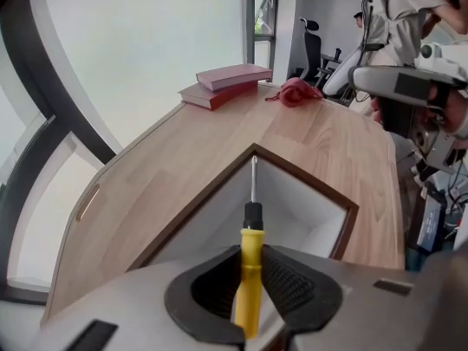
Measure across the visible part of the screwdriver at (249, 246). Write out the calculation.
Actual span ~ 1.8 cm
Opposite edges: (241, 246), (262, 248)
Apparent span = sqrt((262 - 241)**2 + (248 - 246)**2) = 21 px
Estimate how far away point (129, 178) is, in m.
0.235
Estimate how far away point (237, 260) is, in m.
0.098
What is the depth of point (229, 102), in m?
0.375
